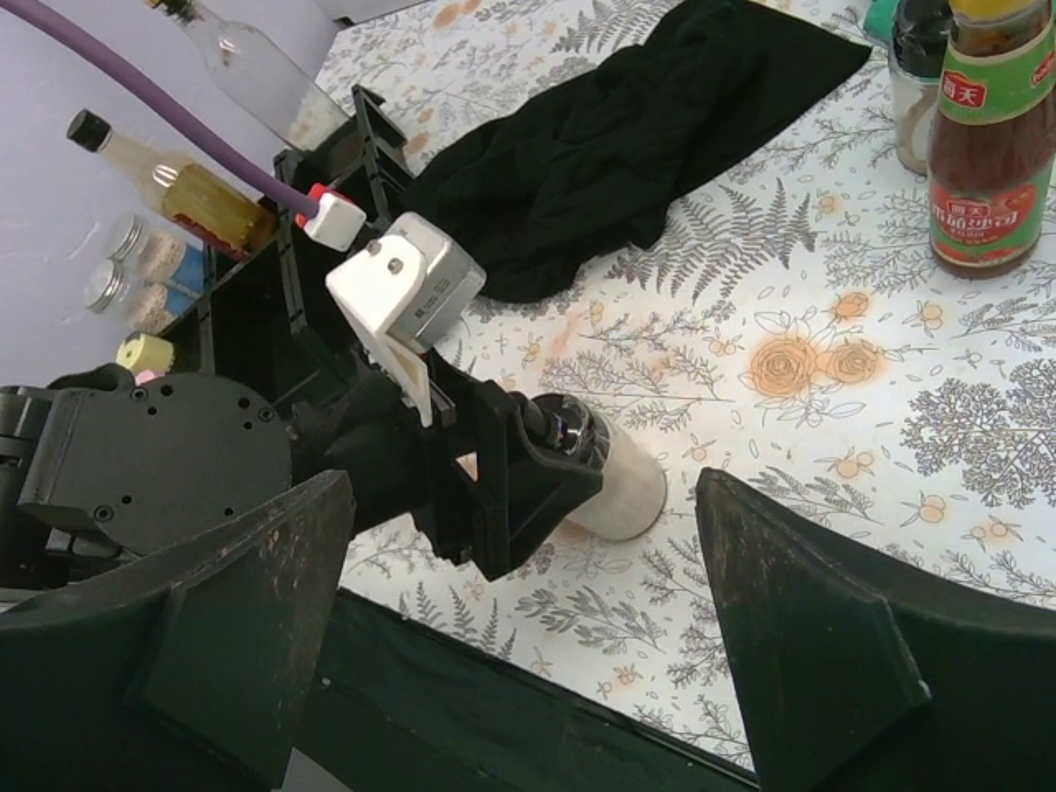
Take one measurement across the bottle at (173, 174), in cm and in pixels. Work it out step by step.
True span ~ 6.4 cm
Edges: (152, 210), (186, 155)
Span in the image = sqrt((186 - 152)**2 + (210 - 155)**2) = 65 px
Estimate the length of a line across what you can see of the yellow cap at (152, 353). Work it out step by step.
True span ~ 5.5 cm
Edges: (117, 353), (174, 353)
Span in the image = 174 - 117 = 57 px
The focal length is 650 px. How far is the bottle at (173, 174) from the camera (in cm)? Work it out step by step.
Depth = focal length * true span / span in the image = 650 * 6.4 / 65 = 64.0 cm
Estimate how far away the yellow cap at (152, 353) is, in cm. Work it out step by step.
Depth = focal length * true span / span in the image = 650 * 5.5 / 57 = 62.7 cm
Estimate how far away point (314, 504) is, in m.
0.122
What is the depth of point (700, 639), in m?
0.382
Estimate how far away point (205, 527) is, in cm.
18.7
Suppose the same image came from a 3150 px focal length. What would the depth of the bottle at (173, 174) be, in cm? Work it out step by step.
Depth = focal length * true span / span in the image = 3150 * 6.4 / 65 = 310.2 cm
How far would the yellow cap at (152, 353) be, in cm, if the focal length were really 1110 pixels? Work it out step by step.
Depth = focal length * true span / span in the image = 1110 * 5.5 / 57 = 107.1 cm
